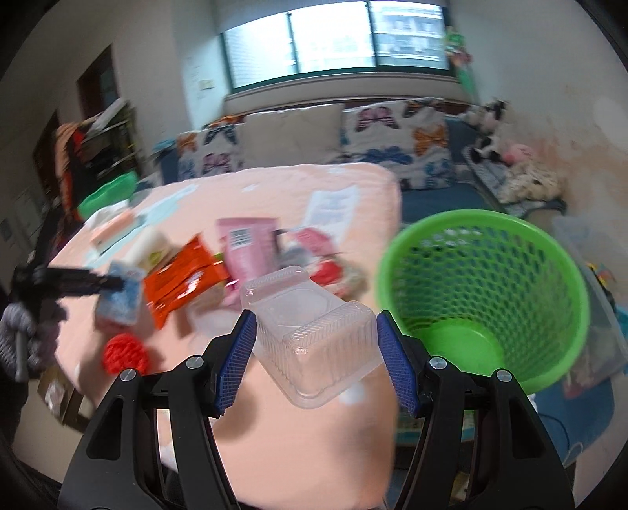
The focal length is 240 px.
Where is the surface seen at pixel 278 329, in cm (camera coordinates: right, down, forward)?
(-1.8, 3.7, 11.3)

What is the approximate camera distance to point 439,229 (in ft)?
1.029

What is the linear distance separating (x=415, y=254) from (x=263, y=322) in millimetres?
258

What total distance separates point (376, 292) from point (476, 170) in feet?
3.815

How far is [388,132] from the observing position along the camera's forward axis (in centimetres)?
104.8

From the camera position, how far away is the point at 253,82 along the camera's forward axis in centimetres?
182.4

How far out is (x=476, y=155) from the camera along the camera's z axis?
0.982 m

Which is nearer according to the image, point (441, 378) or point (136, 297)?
point (441, 378)

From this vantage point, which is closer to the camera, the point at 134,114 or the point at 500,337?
the point at 500,337

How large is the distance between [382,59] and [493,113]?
3.944 ft

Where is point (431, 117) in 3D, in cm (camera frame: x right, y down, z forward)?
(58.5, -68.3, 98.1)

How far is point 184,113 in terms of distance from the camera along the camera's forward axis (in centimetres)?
141.6

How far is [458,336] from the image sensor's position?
0.390 metres

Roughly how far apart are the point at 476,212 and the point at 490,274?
0.365 feet

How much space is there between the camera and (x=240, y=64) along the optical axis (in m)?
1.720

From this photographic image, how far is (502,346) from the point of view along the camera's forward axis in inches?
12.55

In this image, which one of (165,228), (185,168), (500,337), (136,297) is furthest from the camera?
(185,168)

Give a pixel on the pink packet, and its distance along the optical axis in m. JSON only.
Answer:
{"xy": [251, 247], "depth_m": 0.258}
